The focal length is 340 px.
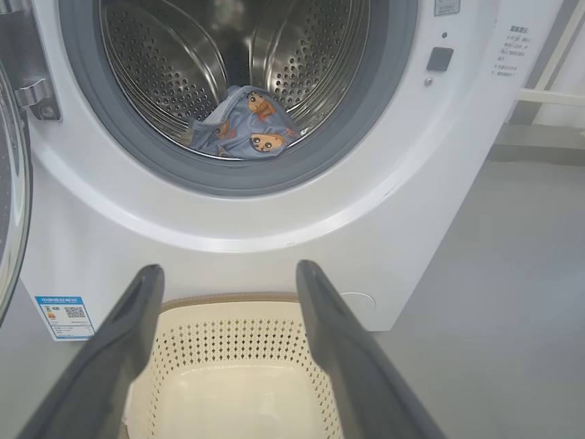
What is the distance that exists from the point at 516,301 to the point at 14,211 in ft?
2.81

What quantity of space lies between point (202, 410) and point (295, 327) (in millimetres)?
180

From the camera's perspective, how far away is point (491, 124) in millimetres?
385

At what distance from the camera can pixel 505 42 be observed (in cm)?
33.3

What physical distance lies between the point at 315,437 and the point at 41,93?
528 millimetres

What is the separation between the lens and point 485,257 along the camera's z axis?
2.769 ft

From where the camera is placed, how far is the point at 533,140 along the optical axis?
1.40 meters

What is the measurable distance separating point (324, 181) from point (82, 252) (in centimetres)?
31.2

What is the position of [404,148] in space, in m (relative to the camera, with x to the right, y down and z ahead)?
(0.125, -0.080, 0.399)

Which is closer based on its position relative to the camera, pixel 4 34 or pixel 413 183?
pixel 4 34

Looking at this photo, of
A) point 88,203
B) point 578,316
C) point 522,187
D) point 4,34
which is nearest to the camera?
point 4,34

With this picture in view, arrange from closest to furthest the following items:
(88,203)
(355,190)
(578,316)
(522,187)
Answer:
1. (88,203)
2. (355,190)
3. (578,316)
4. (522,187)

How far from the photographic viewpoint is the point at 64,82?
10.91 inches

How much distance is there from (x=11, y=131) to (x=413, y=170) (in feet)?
1.25

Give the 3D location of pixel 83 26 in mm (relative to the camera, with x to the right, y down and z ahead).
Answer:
(-181, -170, 258)

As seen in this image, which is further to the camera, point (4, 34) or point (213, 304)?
point (213, 304)

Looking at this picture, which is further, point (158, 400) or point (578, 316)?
point (578, 316)

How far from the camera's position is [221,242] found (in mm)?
425

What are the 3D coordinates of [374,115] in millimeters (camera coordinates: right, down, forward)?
(86, -111, 369)

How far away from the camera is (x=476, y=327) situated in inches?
26.24

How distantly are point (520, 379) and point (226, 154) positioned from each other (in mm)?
591

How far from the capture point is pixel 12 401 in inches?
16.26

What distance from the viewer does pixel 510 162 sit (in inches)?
53.58
